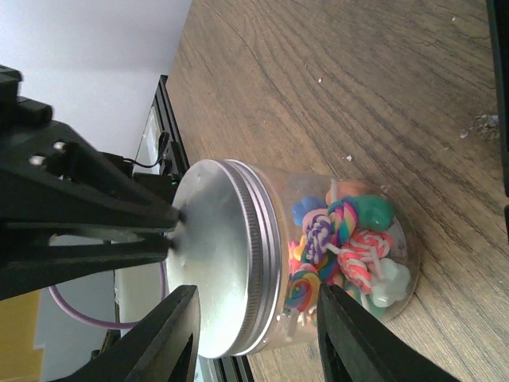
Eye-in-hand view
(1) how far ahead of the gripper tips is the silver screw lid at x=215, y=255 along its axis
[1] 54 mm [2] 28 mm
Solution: 2
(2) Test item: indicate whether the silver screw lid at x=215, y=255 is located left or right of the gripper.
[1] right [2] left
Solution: 2
